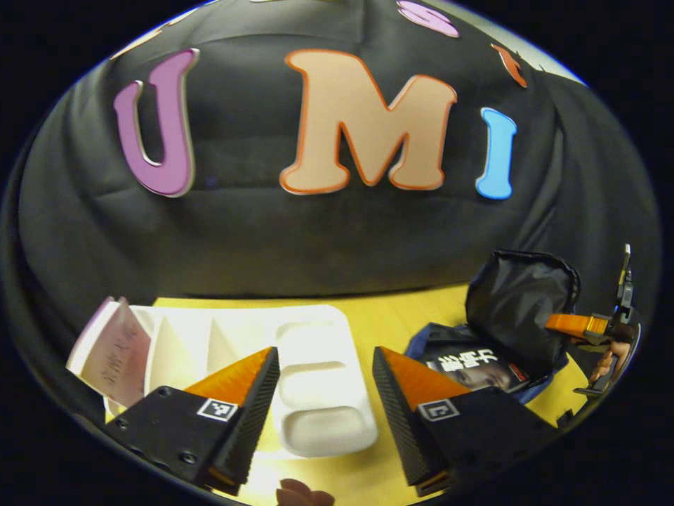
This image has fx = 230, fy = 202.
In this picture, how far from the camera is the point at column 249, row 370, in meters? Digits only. 0.101
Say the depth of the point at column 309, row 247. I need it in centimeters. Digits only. 39.2
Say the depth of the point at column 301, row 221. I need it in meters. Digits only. 0.356
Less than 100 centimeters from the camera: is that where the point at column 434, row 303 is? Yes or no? Yes.
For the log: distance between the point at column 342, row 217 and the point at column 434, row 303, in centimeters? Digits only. 39.7
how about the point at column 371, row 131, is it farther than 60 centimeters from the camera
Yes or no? No.
